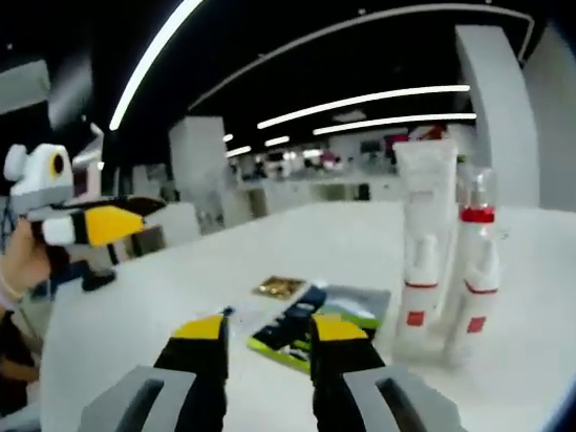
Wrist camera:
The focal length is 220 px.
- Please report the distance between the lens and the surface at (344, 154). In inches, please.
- 170.8 inches
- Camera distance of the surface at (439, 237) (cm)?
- 16.5 centimetres
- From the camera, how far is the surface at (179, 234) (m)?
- 1.930 metres
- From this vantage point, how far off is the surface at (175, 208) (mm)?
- 1946 millimetres
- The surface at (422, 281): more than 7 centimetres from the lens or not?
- yes
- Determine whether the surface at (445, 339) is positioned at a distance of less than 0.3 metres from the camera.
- yes
